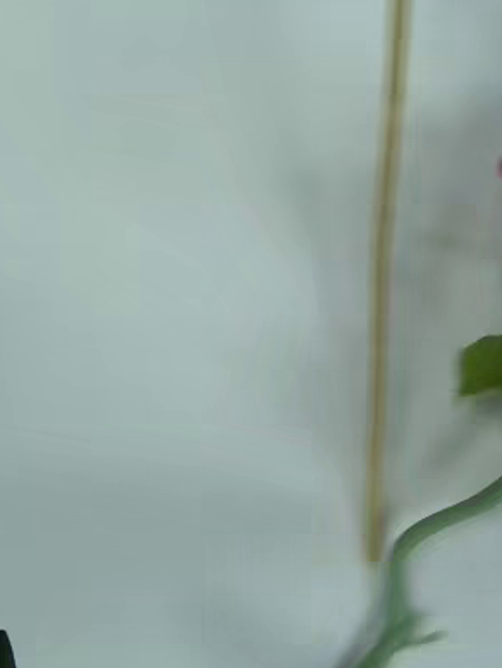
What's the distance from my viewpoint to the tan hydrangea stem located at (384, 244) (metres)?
0.156

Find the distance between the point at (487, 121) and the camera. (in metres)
0.145

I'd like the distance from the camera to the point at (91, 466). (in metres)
0.183

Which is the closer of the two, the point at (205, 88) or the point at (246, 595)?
point at (205, 88)

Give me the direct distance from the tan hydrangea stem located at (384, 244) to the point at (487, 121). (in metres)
0.035

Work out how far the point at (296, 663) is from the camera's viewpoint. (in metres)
0.184

